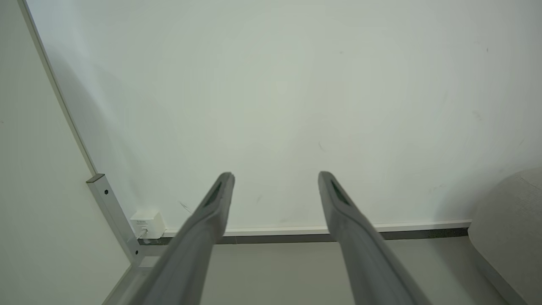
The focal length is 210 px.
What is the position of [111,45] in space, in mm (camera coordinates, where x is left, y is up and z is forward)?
(419, 302, 521)

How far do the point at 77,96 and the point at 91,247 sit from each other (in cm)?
43.4

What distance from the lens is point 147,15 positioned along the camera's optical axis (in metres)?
0.489

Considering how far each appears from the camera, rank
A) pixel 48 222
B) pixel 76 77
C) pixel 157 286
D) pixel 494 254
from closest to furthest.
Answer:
pixel 157 286, pixel 48 222, pixel 494 254, pixel 76 77

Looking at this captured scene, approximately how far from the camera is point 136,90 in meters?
0.568

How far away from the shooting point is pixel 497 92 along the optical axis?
20.17 inches

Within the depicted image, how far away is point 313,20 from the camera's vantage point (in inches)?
18.75

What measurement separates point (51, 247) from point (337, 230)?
2.009 ft

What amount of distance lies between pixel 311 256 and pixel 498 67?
0.749 metres

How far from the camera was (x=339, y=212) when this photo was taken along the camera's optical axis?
0.080m

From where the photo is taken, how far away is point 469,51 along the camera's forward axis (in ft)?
1.571

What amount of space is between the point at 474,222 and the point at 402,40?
0.542 meters

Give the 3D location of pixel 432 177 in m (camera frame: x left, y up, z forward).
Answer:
(-0.501, -0.052, 0.629)

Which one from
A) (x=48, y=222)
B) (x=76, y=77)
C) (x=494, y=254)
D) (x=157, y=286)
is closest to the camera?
(x=157, y=286)

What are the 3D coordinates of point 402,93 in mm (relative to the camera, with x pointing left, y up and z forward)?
(-344, 176, 532)

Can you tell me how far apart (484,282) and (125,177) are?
116.0 cm

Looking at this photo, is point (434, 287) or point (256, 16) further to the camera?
point (434, 287)

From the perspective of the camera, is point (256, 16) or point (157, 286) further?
point (256, 16)

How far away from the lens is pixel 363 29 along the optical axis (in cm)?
47.8

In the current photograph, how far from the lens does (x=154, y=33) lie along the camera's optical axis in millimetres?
506

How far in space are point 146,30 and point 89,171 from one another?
38.7cm

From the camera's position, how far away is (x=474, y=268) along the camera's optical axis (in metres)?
0.597
